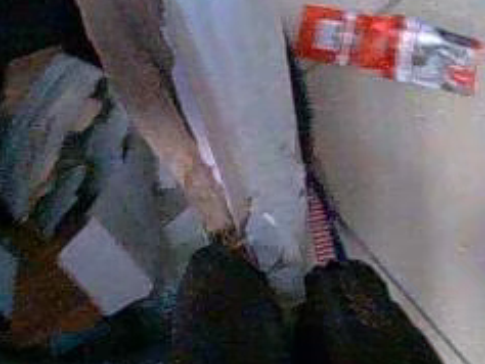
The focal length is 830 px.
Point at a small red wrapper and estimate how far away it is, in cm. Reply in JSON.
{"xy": [387, 48], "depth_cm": 75.6}
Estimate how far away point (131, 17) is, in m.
0.092
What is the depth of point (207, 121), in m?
0.094
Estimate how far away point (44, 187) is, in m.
0.528
